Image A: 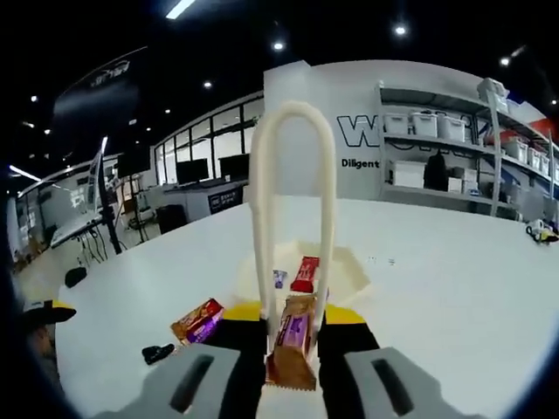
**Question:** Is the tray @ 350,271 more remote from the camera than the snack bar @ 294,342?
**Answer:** yep

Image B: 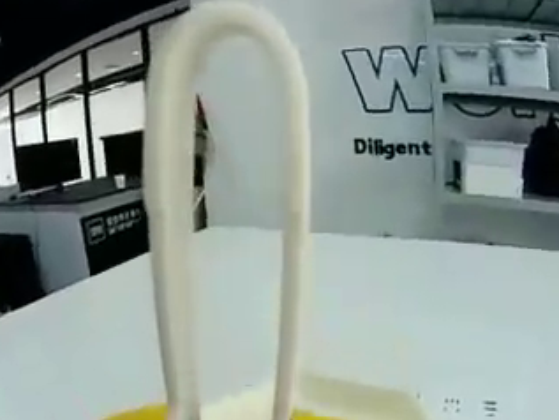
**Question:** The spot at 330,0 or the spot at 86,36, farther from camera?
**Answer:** the spot at 86,36

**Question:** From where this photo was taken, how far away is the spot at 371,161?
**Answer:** 2.43 m

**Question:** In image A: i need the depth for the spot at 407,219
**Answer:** 0.57 m

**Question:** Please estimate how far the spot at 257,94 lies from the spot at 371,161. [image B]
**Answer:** 0.88 m

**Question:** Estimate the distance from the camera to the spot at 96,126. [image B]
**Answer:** 3.72 m

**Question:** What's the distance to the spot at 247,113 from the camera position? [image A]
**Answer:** 3.18 m

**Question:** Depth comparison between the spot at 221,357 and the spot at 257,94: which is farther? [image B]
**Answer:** the spot at 257,94

